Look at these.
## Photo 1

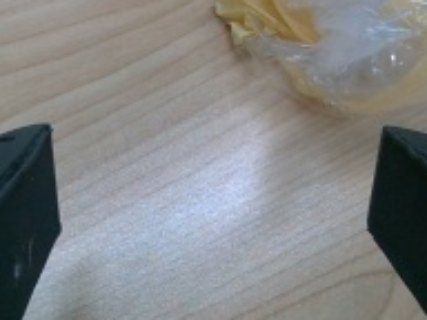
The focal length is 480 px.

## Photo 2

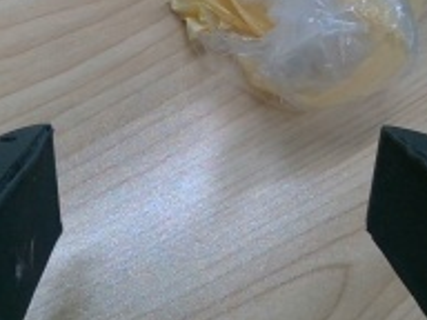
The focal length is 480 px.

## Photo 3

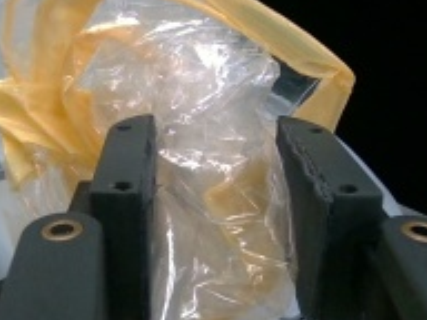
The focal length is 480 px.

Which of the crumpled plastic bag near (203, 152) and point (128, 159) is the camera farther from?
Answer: The crumpled plastic bag near (203, 152) is further.
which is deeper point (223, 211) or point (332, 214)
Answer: Point (223, 211) is the more distant one.
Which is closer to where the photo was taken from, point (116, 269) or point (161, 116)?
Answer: It's point (116, 269).
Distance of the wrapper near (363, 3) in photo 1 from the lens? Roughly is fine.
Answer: I'd estimate 6 in.
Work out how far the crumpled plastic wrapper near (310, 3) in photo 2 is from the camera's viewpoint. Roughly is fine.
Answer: The crumpled plastic wrapper near (310, 3) in photo 2 sits about 6 in away.
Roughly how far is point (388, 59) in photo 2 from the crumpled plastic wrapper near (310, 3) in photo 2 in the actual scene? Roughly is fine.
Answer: Approximately 1 in.
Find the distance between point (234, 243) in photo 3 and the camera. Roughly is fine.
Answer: It's 5 in away.
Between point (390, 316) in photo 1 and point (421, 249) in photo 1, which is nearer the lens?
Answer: Should be point (421, 249) in photo 1.
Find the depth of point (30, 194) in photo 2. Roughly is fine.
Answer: About 3 in from the camera.
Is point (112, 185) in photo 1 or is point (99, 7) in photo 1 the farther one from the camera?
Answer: Farther: point (99, 7) in photo 1
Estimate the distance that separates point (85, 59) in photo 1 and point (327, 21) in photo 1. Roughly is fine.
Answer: About 3 in, straight-line.
